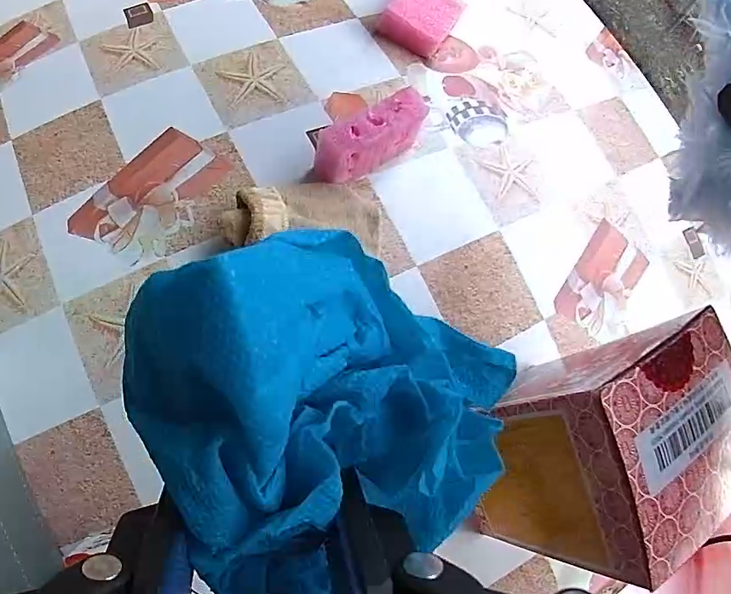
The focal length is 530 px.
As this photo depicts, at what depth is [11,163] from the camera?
0.885 ft

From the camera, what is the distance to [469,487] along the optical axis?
0.113m

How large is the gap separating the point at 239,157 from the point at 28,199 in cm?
13.4

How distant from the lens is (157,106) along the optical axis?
30.1cm

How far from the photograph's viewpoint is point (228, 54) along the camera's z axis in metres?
0.324

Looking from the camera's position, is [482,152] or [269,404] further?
[482,152]

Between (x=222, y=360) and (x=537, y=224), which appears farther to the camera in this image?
(x=537, y=224)

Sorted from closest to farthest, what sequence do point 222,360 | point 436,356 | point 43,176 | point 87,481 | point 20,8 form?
point 222,360 → point 436,356 → point 87,481 → point 43,176 → point 20,8

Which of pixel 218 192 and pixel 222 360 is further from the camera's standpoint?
pixel 218 192

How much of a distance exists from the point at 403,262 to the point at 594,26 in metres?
0.336

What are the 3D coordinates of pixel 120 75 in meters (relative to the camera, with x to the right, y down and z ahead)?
(-0.157, -0.153, 0.302)

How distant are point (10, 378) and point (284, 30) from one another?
295 mm

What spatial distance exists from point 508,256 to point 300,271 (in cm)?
26.2

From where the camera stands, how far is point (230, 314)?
0.070 metres

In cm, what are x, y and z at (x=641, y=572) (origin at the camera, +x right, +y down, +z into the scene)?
(10.0, 8.9, 14.4)

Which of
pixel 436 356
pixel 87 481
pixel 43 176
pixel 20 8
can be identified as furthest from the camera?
pixel 20 8

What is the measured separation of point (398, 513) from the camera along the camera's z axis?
0.301 feet

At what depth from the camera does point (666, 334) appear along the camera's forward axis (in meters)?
0.170

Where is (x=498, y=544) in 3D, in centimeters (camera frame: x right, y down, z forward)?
(8.3, 14.0, 27.5)

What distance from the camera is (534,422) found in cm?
19.0

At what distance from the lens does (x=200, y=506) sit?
3.03 inches

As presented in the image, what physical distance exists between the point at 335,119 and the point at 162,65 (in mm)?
123

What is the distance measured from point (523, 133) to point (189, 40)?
245mm
